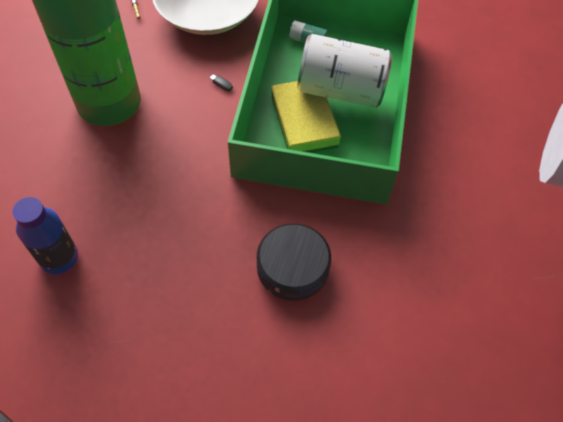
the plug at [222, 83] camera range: 0.857 meters
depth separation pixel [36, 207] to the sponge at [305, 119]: 0.169 meters
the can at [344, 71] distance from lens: 0.768 meters
